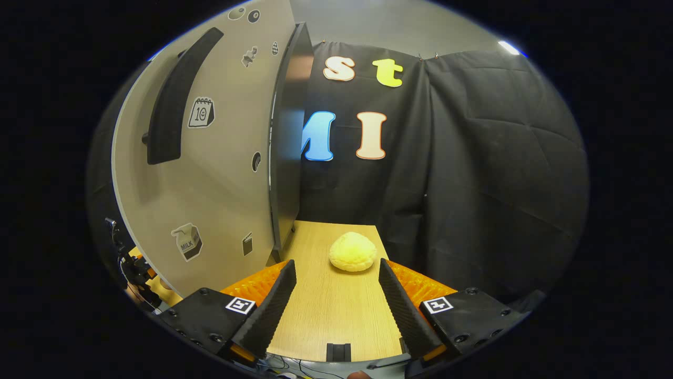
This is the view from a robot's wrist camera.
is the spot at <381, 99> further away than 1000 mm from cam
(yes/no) no
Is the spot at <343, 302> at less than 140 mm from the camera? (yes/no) no
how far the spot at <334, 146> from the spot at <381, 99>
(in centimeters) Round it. 39 cm
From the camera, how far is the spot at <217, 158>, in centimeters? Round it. 16 cm
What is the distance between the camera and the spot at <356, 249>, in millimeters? 496 mm
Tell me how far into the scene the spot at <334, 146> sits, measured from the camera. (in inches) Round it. 30 in
